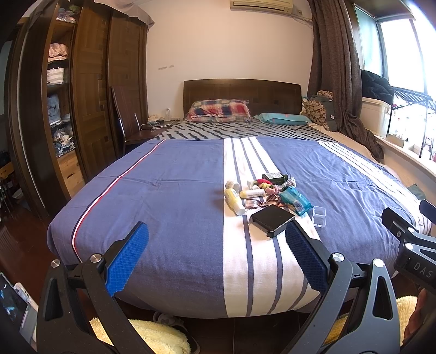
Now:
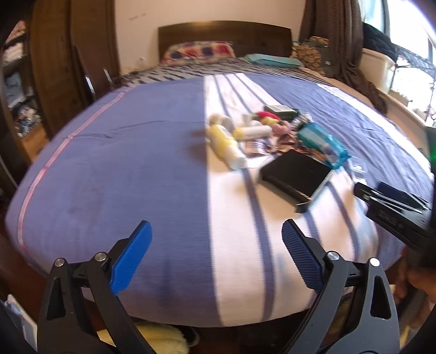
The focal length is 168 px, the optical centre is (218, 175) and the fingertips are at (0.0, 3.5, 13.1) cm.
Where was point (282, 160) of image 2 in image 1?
[264, 211]
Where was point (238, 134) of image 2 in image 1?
[243, 194]
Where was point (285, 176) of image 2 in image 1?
[264, 219]
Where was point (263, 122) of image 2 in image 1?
[260, 186]
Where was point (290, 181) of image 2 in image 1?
[266, 222]
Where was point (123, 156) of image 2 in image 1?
[168, 200]
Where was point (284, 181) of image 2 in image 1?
[263, 222]
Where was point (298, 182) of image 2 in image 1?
[270, 222]
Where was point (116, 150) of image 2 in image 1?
[162, 196]
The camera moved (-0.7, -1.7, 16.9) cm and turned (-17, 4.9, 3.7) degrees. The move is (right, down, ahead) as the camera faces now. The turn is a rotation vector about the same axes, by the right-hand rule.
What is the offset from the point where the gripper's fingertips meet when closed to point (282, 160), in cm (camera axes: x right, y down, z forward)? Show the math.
Same point in image 1: (264, 211)
Lens distortion: small
With the camera's turn undone = (264, 211) rotated by (17, -4.9, -3.7) degrees = (249, 158)
Disparity in x = 249 - 282 = -33 px
Pixels from centre = 249 - 218 = 31 px
Depth = (focal length * move right - pixels from centre * move ahead) / disparity = (168 * (-0.7) - 31 * 16.9) / (-33) = (-117.6 - 523.9) / (-33) = -641.5 / (-33) = 19.4 cm
Right of the camera: about 7.7 cm
Down from the camera: about -1.9 cm
Offset = (right, down, depth) - fingertips = (7.7, -1.9, 19.4) - (0.0, 3.5, 13.1) = (7.7, -5.4, 6.3) cm
Is that point where the fingertips would close? no
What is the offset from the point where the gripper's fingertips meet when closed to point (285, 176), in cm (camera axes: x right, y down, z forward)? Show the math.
Same point in image 1: (264, 219)
Lens distortion: small
With the camera's turn undone = (264, 219) rotated by (17, -4.9, -3.7) degrees = (249, 165)
Disparity in x = 249 - 285 = -36 px
Pixels from centre = 249 - 218 = 31 px
Depth = (focal length * move right - pixels from centre * move ahead) / disparity = (168 * (-0.7) - 31 * 16.9) / (-36) = (-117.6 - 523.9) / (-36) = -641.5 / (-36) = 17.8 cm
Right of the camera: about 7.5 cm
Down from the camera: about 0.1 cm
Offset = (right, down, depth) - fingertips = (7.5, 0.1, 17.8) - (0.0, 3.5, 13.1) = (7.5, -3.4, 4.7) cm
Is that point where the fingertips would close? no
